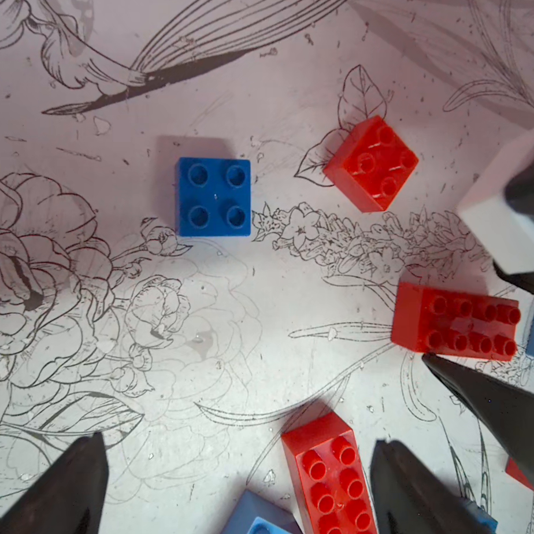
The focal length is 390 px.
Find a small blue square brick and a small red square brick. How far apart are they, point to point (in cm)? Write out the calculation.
Small blue square brick: pixel (215, 181), depth ≈ 16.7 cm
Small red square brick: pixel (373, 162), depth ≈ 18.1 cm
Difference in the image plane ≈ 7.3 cm
Depth difference = 18.1 − 16.7 = 1.4 cm
Straight-line distance = √(difference in the image plane² + depth difference²) = √(7.3² + 1.4²) = 7.4 cm
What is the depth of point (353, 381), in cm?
20.9
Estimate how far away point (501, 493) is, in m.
0.238
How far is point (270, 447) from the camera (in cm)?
19.8
